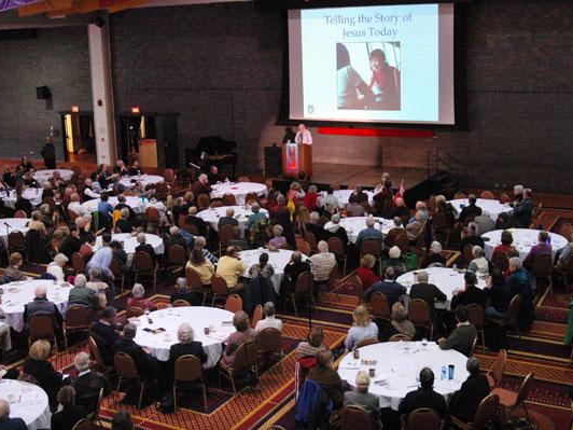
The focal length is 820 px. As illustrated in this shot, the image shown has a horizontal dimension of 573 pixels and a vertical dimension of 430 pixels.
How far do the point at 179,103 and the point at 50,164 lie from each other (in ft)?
15.6

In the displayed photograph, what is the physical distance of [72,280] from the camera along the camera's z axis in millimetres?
13667

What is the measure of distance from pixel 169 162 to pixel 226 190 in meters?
8.60

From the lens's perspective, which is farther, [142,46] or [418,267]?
[142,46]

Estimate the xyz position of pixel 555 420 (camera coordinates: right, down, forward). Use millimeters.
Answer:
(3230, 2473, 9866)

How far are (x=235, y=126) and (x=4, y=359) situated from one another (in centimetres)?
1581

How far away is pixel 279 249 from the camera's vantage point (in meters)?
15.0

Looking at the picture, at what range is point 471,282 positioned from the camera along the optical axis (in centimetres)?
1167

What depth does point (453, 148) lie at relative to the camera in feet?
76.0

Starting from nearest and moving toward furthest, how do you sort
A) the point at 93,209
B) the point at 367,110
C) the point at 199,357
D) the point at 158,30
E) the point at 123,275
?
the point at 199,357 < the point at 123,275 < the point at 93,209 < the point at 367,110 < the point at 158,30

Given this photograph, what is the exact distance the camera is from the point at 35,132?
32.6 metres

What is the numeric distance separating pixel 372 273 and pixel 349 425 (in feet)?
15.1

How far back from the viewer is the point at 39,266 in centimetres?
1709

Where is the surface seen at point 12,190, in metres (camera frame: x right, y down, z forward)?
(-7.11, -0.64, 21.37)

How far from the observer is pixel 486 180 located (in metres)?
22.9

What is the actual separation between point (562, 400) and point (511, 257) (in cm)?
359

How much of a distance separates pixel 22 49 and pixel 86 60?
335 cm

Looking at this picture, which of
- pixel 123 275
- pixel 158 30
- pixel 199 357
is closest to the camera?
pixel 199 357

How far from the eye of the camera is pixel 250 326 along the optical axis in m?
11.8

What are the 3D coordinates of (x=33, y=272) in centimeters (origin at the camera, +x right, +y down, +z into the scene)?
(-515, 116, 1678)

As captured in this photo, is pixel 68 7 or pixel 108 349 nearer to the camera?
pixel 108 349

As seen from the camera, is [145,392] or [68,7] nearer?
[145,392]

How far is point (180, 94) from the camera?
28.0 m
